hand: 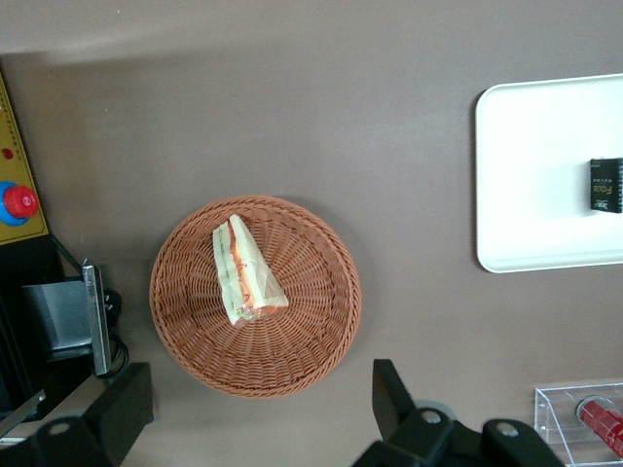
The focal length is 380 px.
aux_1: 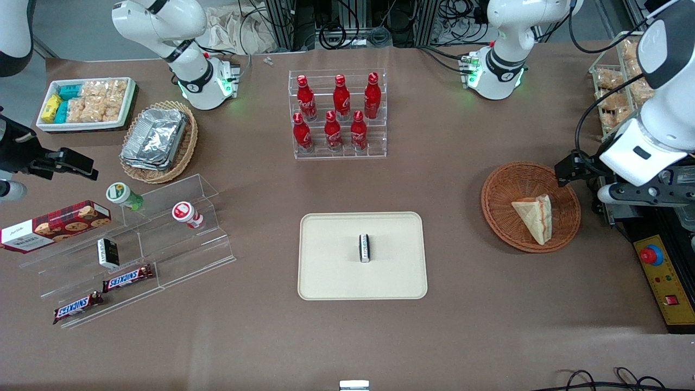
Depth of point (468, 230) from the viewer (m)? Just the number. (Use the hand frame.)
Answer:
0.552
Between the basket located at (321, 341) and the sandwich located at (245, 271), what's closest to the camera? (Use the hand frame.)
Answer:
sandwich
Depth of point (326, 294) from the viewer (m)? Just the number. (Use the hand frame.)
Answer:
0.559
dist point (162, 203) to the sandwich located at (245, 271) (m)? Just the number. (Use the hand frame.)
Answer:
0.186
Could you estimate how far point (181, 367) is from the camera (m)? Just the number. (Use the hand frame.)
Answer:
0.597
